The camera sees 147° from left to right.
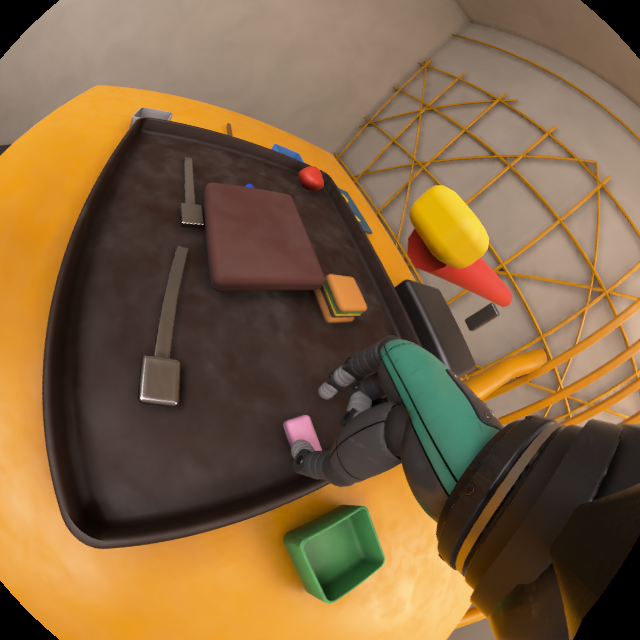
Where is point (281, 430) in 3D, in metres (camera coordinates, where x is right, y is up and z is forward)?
(-0.031, -0.088, 0.184)

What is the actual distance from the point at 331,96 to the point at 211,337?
7.059 feet

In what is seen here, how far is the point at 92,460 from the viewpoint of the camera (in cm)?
9.0

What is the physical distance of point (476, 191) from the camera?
1.06 meters

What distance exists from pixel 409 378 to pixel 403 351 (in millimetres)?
21

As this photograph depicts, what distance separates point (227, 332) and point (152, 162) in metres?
0.27

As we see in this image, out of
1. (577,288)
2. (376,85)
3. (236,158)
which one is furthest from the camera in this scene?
(376,85)

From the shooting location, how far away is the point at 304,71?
115.3 centimetres

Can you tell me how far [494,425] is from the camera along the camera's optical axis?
68mm

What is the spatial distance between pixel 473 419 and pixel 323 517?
0.16 metres

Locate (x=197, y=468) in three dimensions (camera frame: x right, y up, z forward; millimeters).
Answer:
(-82, -99, 132)

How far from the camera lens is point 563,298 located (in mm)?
748

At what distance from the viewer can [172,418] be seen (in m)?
0.14

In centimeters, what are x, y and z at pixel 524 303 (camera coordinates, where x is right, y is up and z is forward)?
(95.7, 7.7, 88.7)

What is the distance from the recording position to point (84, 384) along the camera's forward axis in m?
0.11

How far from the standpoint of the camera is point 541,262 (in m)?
0.83

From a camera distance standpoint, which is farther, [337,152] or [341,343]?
[337,152]

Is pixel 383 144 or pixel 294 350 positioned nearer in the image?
pixel 294 350

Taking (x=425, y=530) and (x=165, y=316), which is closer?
(x=165, y=316)

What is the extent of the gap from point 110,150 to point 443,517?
0.48 meters

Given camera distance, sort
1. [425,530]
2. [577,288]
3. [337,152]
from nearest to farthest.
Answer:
[425,530], [577,288], [337,152]

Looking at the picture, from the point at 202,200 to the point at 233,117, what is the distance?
1.600ft

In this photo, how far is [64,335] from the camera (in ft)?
0.35
